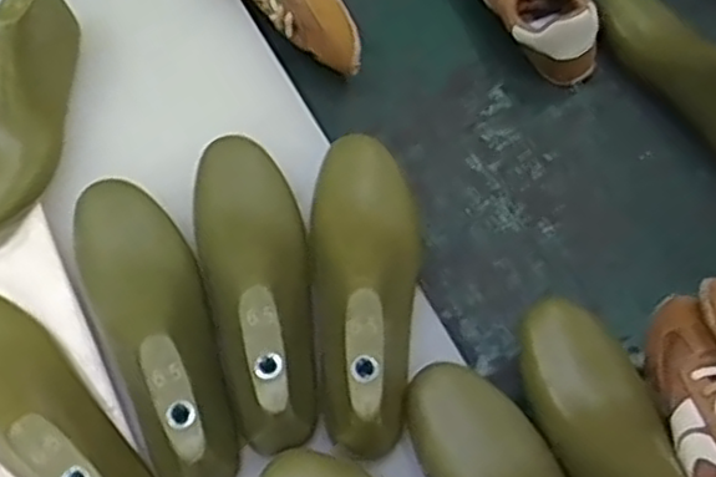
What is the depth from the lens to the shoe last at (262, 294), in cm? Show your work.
Opposite edges: (236, 135), (281, 452)
Physical size parallel to the image plane ≈ 22.3 cm
Size in pixels = √((281 − 236)² + (452 − 135)²) = 320 px
Focal length ≈ 830 px
Depth = focal length × physical size / size in pixels = 830 × 22.3 / 320 = 57.8 cm
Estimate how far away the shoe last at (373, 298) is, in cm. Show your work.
Opposite edges: (364, 136), (364, 460)
Physical size parallel to the image plane ≈ 22.4 cm
Size in pixels = 460 − 136 = 324 px
Depth = focal length × physical size / size in pixels = 830 × 22.4 / 324 = 57.4 cm
